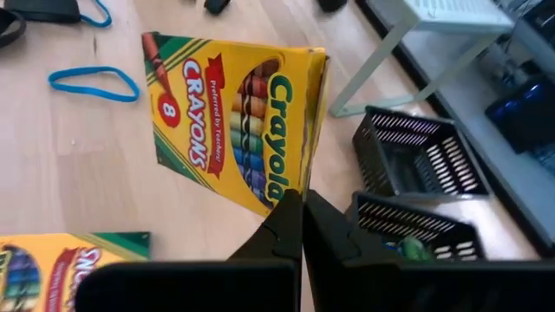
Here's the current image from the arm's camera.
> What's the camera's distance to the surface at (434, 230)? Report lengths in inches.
11.9 in
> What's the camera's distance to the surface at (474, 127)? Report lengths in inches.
88.5 in
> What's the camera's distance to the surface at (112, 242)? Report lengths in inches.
7.9 in
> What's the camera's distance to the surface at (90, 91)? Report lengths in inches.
10.1 in
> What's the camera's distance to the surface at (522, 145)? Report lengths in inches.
88.9 in
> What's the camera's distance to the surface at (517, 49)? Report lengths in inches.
97.4 in
